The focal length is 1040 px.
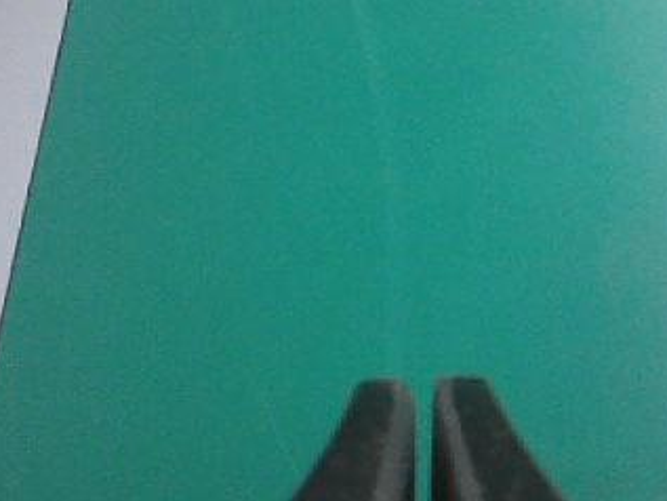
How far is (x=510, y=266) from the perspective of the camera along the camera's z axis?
37.7 cm

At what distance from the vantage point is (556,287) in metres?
0.366

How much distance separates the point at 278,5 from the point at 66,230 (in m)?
0.140

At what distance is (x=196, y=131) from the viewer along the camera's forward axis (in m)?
0.470

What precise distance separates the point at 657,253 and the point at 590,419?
0.062m

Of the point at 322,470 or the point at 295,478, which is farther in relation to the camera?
the point at 295,478

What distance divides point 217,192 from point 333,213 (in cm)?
5.9

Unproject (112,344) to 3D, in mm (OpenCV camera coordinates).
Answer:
(-91, 38, 447)

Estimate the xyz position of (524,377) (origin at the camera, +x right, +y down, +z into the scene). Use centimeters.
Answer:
(6.6, 4.4, 36.0)

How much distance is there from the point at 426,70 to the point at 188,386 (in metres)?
0.159

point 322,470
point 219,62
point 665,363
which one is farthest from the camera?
point 219,62

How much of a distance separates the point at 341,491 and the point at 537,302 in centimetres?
28.5

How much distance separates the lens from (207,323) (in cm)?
42.9

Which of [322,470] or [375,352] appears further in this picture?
[375,352]

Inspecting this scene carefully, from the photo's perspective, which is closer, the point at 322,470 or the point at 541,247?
the point at 322,470

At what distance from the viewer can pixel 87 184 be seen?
48.8 centimetres

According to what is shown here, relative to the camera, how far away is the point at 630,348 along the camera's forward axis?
34.7cm

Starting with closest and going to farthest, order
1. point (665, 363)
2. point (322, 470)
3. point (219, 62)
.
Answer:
1. point (322, 470)
2. point (665, 363)
3. point (219, 62)

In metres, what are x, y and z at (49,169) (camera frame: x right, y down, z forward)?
(-0.133, -0.039, 0.502)

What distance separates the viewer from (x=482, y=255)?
38.4 cm

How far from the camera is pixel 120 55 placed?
0.509 m

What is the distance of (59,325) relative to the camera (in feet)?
1.522

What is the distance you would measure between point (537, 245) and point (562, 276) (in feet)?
0.053
